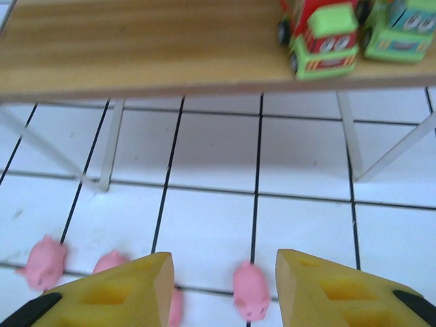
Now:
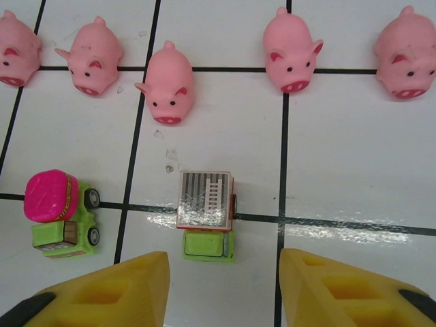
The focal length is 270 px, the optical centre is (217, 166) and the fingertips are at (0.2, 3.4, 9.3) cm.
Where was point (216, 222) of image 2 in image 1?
out of view
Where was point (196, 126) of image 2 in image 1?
out of view
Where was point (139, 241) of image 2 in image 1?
out of view
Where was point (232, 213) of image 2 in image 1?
out of view
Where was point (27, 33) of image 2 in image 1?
[57, 250]
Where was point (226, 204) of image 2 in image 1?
out of view
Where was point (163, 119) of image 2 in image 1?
out of view
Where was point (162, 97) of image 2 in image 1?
out of view
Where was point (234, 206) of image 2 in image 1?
out of view
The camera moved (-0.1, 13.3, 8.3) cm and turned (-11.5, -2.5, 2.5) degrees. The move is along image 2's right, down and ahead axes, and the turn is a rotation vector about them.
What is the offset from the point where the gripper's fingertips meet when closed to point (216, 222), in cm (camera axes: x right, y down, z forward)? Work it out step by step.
Same point in image 1: out of view, so can't triangulate
Depth by eye ≈ 13.0 cm
Right of the camera = (x - centre x) × depth / focal length = (216 - 217) × 13.0 / 270 = 0.0 cm
Down from the camera = (y - centre y) × depth / focal length = (222 - 166) × 13.0 / 270 = 2.7 cm
Offset = (right, down, depth) - fingertips = (0.0, 2.7, 13.0) - (0.2, 3.4, 9.3) = (-0.2, -0.7, 3.7) cm
Between the fingers? no
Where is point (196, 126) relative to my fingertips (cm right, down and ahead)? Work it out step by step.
Same point in image 1: out of view, so can't triangulate
Depth by eye ≈ 18.2 cm
Right of the camera = (x - centre x) × depth / focal length = (196 - 217) × 18.2 / 270 = -1.4 cm
Down from the camera = (y - centre y) × depth / focal length = (126 - 166) × 18.2 / 270 = -2.7 cm
Offset = (right, down, depth) - fingertips = (-1.4, -2.7, 18.2) - (0.2, 3.4, 9.3) = (-1.6, -6.1, 8.9) cm
Between the fingers? no
